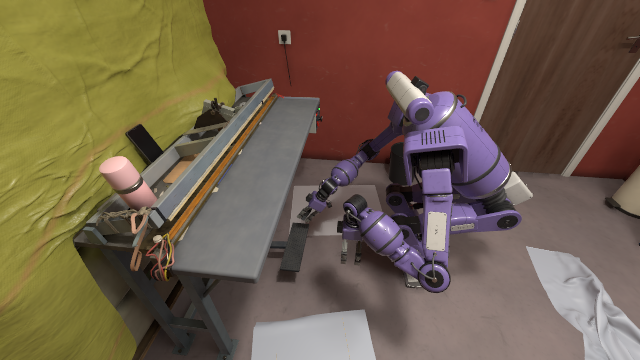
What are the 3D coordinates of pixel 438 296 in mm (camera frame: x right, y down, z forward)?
(611, 600, 1374)

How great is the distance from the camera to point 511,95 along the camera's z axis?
6.158ft

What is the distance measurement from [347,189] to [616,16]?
189.3 centimetres

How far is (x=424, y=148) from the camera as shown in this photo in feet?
2.641

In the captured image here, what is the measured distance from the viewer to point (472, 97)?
191.6 cm

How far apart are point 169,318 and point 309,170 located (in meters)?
1.459

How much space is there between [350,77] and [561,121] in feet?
5.148

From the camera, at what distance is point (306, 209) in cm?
141.4

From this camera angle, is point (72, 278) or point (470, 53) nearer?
point (72, 278)

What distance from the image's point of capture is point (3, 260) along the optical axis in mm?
570

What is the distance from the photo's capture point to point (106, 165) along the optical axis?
0.595m

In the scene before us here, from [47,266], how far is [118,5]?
2.623ft

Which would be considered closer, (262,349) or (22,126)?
(22,126)

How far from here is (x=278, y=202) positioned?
82.2cm

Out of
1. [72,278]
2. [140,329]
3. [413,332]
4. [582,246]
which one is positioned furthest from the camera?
[582,246]

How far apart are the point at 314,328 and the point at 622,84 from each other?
2452mm

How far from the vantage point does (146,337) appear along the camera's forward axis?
109.7 centimetres

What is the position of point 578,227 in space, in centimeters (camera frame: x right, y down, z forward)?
(169.2, 31.1, 174.5)

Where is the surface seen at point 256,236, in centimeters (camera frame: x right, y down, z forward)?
(-17.0, 15.1, 71.5)

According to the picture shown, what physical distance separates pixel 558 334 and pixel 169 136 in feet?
6.288

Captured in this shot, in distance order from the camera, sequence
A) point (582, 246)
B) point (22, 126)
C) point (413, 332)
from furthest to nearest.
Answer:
point (582, 246), point (413, 332), point (22, 126)

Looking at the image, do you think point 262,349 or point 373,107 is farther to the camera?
point 373,107

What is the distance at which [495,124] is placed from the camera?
2.015 meters
